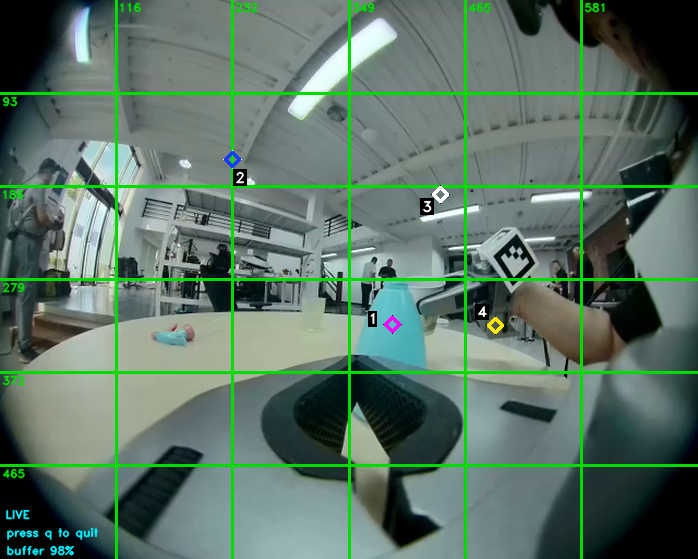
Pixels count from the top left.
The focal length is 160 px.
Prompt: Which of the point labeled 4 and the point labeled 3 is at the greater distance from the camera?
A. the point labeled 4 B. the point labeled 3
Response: B

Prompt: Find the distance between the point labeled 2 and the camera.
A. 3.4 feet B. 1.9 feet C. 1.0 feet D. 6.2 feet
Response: D

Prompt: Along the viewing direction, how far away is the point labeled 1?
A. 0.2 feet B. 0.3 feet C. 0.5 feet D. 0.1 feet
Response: C

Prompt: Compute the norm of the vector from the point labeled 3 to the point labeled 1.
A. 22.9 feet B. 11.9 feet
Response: B

